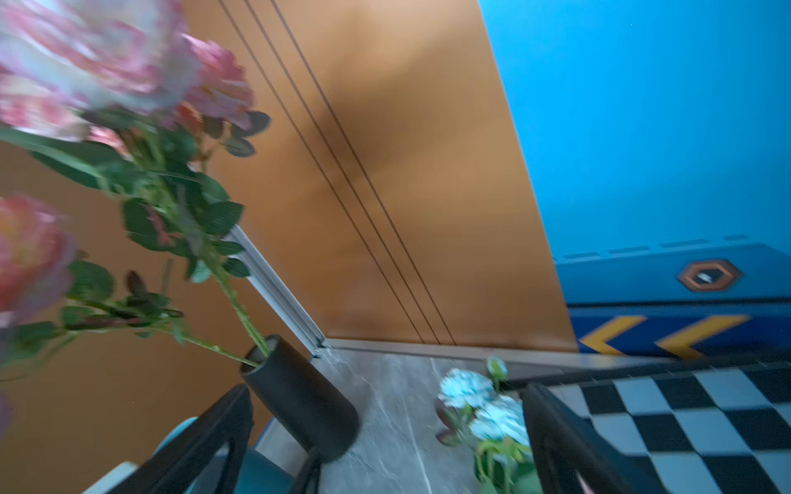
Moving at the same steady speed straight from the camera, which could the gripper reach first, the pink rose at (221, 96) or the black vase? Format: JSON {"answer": "the pink rose"}
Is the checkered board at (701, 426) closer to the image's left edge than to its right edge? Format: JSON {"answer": "no"}
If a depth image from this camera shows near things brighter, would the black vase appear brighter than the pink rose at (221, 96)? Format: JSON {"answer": "no"}
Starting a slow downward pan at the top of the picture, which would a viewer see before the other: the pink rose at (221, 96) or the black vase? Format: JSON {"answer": "the pink rose"}
